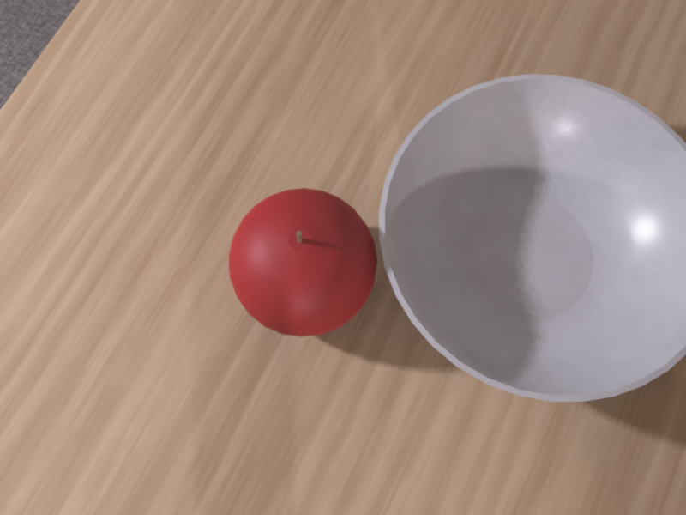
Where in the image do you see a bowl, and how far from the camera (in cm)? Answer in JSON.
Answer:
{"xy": [542, 237], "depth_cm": 43.1}

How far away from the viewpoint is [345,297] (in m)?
0.36

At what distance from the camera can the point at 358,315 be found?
421 millimetres

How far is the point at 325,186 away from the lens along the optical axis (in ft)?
1.46

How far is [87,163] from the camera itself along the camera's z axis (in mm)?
448

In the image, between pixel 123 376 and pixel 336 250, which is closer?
pixel 336 250

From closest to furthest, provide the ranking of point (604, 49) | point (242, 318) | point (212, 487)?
point (212, 487) < point (242, 318) < point (604, 49)

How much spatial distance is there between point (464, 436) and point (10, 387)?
0.820ft

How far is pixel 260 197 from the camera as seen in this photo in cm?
44.2

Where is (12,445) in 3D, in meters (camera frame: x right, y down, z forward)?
(-0.178, 0.101, 0.397)

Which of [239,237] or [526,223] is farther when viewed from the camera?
[526,223]

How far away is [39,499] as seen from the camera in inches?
15.32

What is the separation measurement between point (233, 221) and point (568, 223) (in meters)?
0.20

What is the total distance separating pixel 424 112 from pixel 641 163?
13.1cm

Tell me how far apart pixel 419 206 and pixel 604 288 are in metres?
0.12

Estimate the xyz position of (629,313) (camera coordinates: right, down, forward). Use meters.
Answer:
(0.157, 0.031, 0.406)

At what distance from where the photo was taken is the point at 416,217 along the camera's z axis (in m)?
0.41

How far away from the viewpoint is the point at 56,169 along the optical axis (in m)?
0.45
